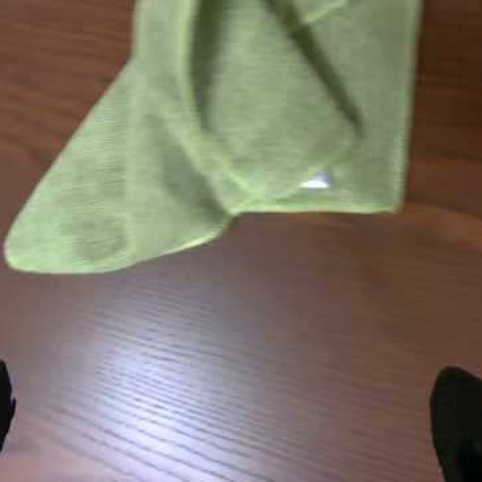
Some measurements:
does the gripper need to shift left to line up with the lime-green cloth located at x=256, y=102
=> Nope
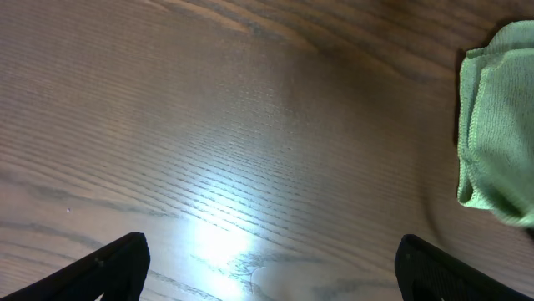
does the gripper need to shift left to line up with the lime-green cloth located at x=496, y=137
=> Nope
